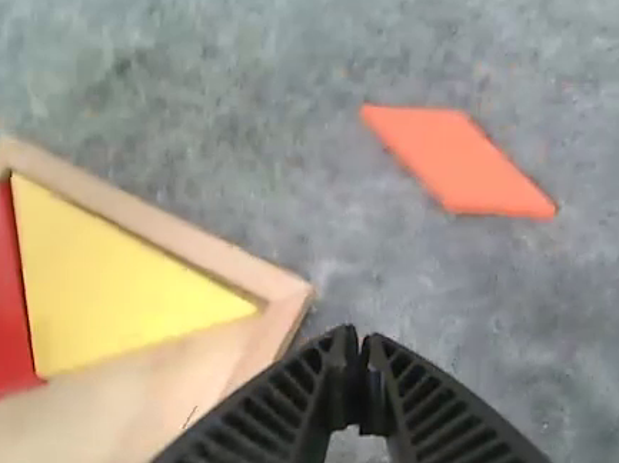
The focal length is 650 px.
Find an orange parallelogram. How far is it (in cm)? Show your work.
Position in the image: (458, 160)
Opposite edges: (428, 191), (485, 133)
Size in pixels = √((485 − 428)² + (191 − 133)²) = 81 px
Real size ≈ 3.0 cm
Depth = focal length × real size / size in pixels = 650 × 3.0 / 81 = 24.1 cm
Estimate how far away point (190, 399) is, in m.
0.200
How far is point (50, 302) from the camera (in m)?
0.206
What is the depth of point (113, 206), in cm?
21.5
